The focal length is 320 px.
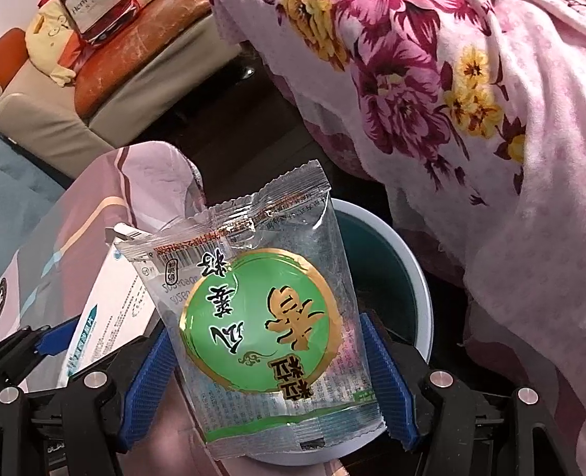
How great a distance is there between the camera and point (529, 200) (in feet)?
0.453

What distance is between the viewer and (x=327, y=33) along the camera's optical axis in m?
0.255

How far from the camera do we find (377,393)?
90 millimetres

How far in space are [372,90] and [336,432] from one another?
0.804 feet

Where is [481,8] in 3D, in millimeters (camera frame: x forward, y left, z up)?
(138, -123, 143)

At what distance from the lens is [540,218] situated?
0.135 metres

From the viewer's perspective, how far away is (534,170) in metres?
0.129

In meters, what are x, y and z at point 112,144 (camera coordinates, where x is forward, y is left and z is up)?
(1.057, 0.686, 0.363)

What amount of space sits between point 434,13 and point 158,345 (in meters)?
0.241

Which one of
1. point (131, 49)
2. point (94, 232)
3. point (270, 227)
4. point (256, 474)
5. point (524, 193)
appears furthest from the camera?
point (131, 49)

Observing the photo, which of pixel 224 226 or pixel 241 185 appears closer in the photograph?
pixel 224 226

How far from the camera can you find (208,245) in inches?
4.22

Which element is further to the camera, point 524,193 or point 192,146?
point 192,146

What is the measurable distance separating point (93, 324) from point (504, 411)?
0.214 metres

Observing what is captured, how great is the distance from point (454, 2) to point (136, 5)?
1.321m

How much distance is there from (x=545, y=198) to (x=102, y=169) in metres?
0.488

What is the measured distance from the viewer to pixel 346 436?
0.322 feet

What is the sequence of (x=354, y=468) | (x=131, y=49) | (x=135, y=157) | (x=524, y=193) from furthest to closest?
(x=131, y=49) → (x=135, y=157) → (x=354, y=468) → (x=524, y=193)

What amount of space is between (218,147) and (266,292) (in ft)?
3.590

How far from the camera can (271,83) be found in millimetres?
1134

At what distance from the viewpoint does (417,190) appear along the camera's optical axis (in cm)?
28.9

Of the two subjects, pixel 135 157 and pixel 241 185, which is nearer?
pixel 135 157

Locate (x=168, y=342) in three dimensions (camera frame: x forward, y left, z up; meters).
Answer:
(0.099, 0.042, -0.036)
